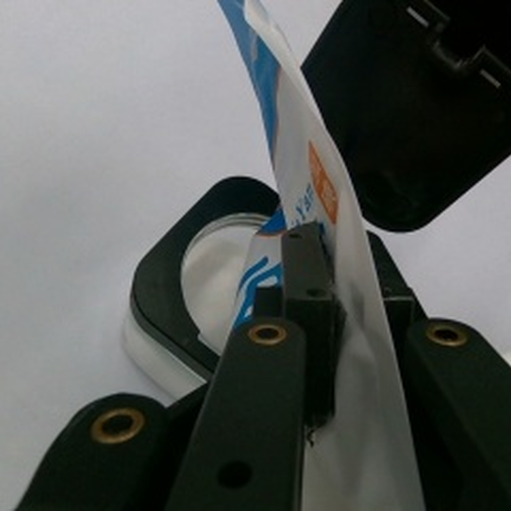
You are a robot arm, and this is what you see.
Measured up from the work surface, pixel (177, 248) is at 3 inches.
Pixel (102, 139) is 0 inches above the work surface.
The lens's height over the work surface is 9 inches.
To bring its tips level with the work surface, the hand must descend 6 inches.
